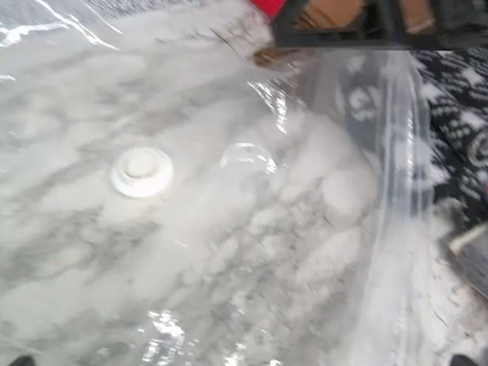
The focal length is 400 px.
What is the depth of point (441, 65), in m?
0.38
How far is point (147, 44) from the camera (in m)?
0.49
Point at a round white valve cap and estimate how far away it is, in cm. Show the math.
Position in the image: (141, 171)
Endpoints: (110, 174), (172, 170)
Span in the image = √((172 − 110)² + (174 − 170)²) = 62 px
Actual span ≈ 5.4 cm
Depth = focal length × actual span ÷ span in the image = 400 × 5.4 ÷ 62 = 34.8 cm
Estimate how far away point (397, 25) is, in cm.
21.1
